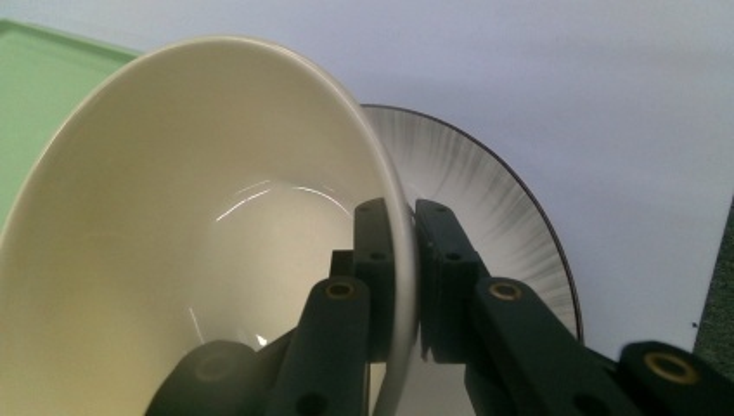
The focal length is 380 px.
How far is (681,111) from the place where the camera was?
6.00 inches

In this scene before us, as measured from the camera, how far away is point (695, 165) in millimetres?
144

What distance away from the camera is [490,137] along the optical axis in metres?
0.174

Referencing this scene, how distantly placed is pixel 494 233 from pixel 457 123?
63 mm

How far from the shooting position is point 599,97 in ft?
0.540

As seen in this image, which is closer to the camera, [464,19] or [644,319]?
[644,319]

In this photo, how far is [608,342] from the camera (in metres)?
0.134

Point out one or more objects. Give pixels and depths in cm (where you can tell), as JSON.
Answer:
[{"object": "pale plate", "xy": [502, 200], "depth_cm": 14.0}, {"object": "cream bowl", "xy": [199, 243]}]

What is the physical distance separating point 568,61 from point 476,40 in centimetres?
4.6

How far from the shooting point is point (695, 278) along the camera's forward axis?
13.2 cm

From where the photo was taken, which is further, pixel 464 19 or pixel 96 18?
pixel 96 18

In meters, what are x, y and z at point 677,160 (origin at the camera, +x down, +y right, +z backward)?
(-0.019, 0.123, -0.147)

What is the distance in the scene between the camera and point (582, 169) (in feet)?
0.513

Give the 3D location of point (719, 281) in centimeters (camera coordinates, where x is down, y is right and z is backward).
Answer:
(2.5, 12.3, -13.0)

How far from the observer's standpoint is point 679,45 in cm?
16.2

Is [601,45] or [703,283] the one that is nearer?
[703,283]

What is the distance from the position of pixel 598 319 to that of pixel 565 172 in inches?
2.36

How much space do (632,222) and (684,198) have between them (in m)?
0.020
